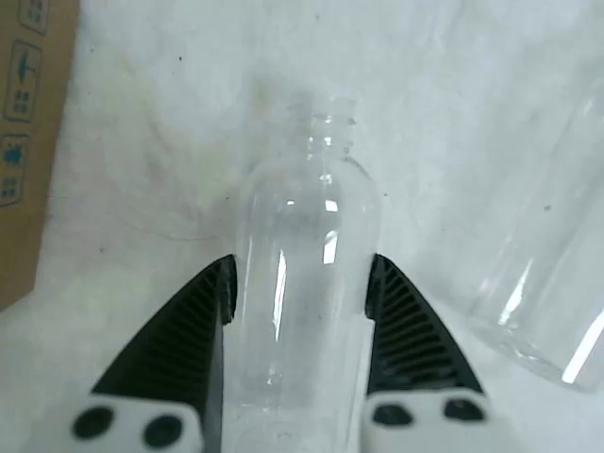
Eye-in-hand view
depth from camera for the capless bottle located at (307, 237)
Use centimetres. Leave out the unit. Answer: 14.3
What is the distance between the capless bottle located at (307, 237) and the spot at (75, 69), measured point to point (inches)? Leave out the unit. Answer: 3.4
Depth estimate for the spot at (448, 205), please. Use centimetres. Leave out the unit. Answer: 13.7
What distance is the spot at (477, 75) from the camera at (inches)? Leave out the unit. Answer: 5.2
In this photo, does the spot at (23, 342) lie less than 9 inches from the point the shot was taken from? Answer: Yep
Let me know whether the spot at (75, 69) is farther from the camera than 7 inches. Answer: Nope
